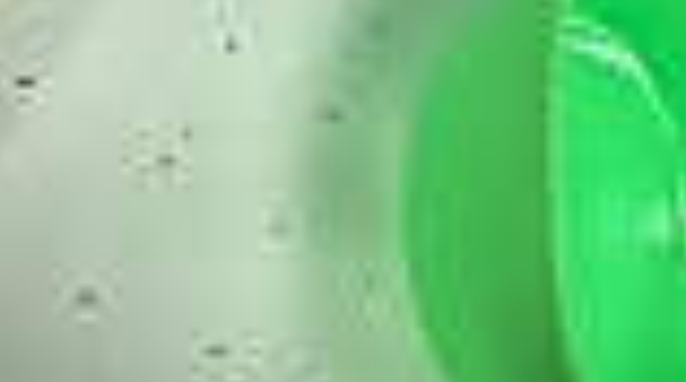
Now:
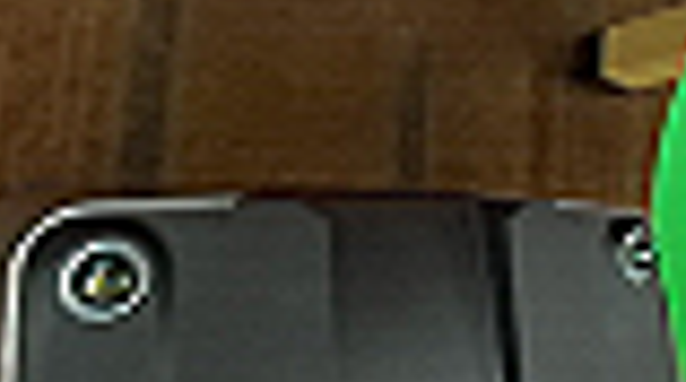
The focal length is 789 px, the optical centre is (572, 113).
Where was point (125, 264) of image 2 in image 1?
out of view
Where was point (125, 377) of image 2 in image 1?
out of view
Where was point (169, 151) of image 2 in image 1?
out of view
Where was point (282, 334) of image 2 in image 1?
out of view
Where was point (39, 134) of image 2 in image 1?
out of view
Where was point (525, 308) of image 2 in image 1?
out of view
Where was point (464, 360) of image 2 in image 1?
out of view
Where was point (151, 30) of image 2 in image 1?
out of view
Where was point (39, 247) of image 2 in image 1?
out of view
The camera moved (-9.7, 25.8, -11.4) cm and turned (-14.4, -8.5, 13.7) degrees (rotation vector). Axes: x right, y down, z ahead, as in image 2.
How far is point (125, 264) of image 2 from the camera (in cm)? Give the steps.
In image 1: out of view, so can't triangulate
Depth by eye ≈ 55.6 cm
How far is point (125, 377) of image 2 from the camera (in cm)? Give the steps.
In image 1: out of view, so can't triangulate
Depth by eye ≈ 54.9 cm
